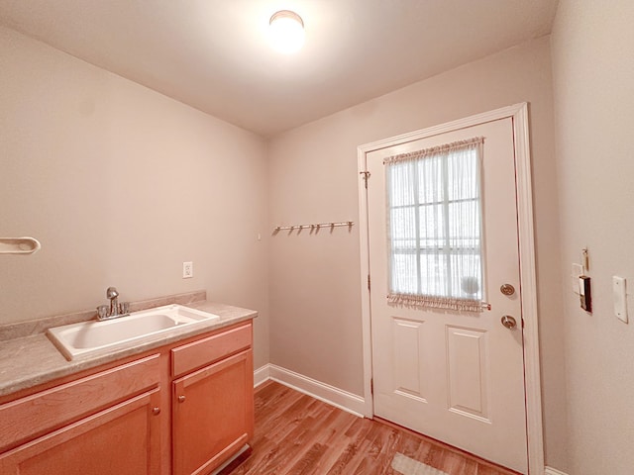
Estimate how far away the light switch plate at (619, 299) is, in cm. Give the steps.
Endpoints: (619, 276), (621, 321)
Actual span ~ 12.4 cm
Span in the image = sqrt((621 - 619)**2 + (321 - 276)**2) = 45 px
Focal length ~ 260 px
Distance from the camera = focal length * actual span / span in the image = 260 * 12.4 / 45 = 71.6 cm
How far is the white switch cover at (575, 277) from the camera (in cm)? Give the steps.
Endpoints: (576, 263), (577, 295)
Actual span ~ 13.9 cm
Span in the image = sqrt((577 - 576)**2 + (295 - 263)**2) = 32 px
Distance from the camera = focal length * actual span / span in the image = 260 * 13.9 / 32 = 112.9 cm
